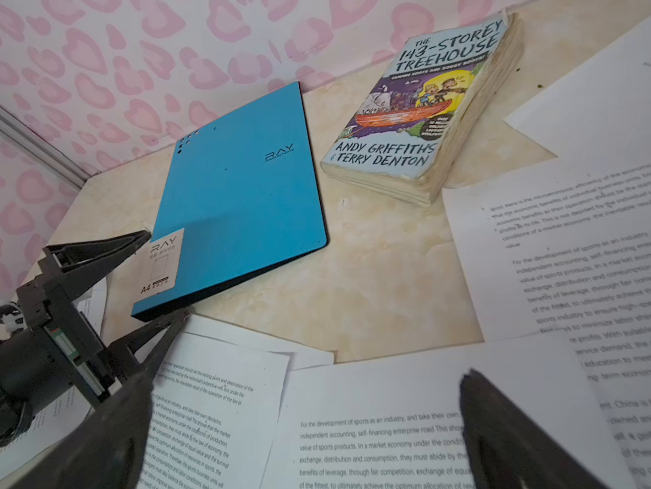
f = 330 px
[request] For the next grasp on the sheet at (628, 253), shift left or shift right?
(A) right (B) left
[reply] (A) right
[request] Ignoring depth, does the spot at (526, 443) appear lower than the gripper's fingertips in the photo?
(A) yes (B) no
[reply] (A) yes
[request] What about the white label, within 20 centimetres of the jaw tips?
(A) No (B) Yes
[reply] (A) No
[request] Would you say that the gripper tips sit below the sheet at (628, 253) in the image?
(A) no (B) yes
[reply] (B) yes
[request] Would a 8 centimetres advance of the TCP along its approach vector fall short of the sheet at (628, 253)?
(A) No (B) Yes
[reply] (B) Yes
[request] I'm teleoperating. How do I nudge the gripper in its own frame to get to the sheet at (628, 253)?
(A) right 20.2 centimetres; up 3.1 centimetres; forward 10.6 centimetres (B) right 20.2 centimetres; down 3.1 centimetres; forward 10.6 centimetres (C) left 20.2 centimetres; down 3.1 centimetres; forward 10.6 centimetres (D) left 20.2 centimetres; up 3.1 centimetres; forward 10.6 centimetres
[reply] (B) right 20.2 centimetres; down 3.1 centimetres; forward 10.6 centimetres
